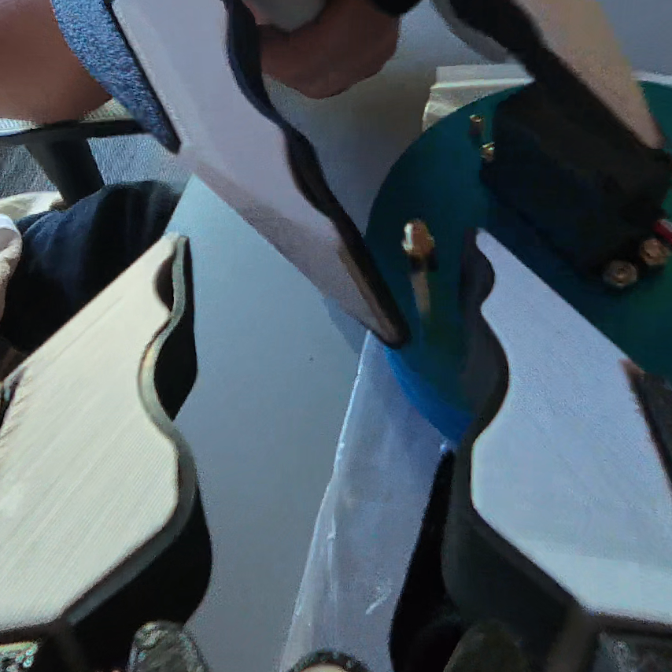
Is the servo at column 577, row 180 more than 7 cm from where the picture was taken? Yep
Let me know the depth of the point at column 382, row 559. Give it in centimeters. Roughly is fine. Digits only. 18
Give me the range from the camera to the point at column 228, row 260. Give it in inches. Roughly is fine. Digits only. 9
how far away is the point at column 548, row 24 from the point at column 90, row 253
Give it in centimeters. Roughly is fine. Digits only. 39
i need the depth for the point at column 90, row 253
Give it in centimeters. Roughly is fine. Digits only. 44
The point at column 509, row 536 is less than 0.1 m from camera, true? Yep
